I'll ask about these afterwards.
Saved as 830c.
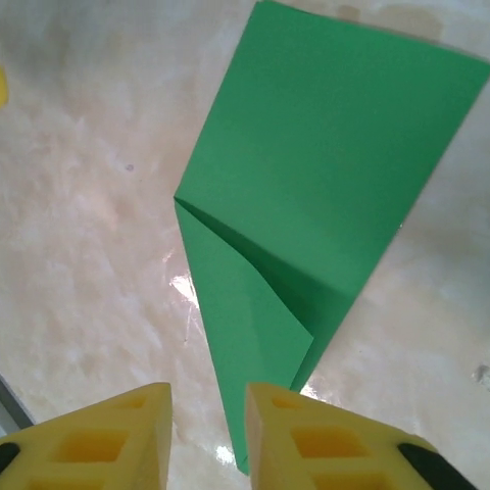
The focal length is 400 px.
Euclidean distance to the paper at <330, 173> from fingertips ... 107 millimetres.
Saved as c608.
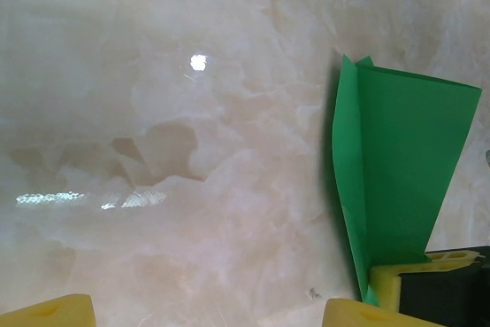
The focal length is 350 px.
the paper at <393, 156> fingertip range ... 177 millimetres.
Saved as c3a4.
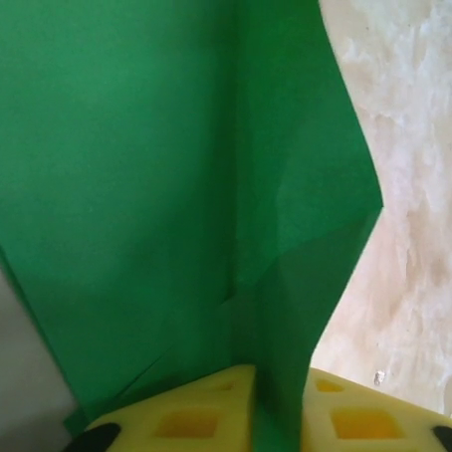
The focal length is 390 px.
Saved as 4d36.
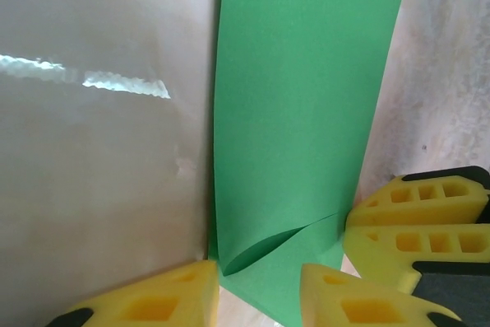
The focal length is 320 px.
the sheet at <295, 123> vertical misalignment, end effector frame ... 34 millimetres up.
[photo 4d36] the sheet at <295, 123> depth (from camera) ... 110 millimetres.
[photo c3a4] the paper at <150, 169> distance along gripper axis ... 13 millimetres.
